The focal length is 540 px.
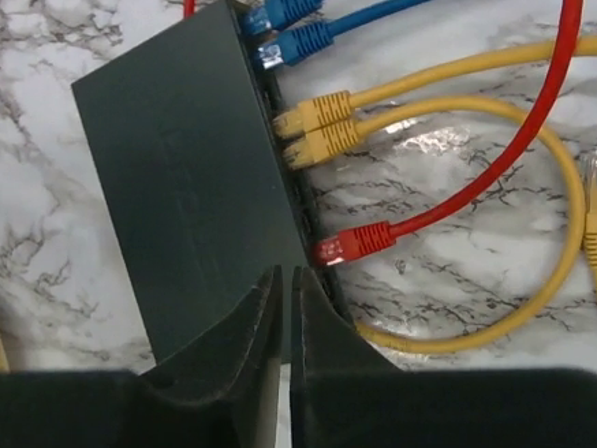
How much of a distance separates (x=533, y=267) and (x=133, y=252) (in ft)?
0.598

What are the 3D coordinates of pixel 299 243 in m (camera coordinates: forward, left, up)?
(0.223, -0.001, -0.008)

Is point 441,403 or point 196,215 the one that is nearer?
point 441,403

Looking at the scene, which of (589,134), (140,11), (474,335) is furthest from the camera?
(140,11)

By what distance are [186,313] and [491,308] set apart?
136 millimetres

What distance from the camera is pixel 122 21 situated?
293mm

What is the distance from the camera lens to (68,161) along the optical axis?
0.316 m

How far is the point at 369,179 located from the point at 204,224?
3.04 inches

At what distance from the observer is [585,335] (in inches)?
8.32

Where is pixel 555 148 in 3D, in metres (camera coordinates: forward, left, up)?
(0.200, -0.097, 0.029)

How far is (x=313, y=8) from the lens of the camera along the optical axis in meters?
0.219

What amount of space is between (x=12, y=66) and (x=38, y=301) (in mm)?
146

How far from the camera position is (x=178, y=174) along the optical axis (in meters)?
0.245

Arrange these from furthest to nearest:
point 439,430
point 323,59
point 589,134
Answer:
point 323,59 → point 589,134 → point 439,430

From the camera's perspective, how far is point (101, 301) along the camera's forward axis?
313 mm

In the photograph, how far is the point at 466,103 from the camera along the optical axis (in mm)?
197

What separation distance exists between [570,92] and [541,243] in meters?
0.061

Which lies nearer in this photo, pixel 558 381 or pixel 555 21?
pixel 558 381

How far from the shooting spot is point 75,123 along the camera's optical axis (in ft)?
1.023

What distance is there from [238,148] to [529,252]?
0.422ft

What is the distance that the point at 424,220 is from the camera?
0.211 m

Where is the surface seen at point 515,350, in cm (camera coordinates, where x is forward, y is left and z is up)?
(22.3, -9.1, -5.3)

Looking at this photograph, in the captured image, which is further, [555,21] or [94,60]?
[94,60]
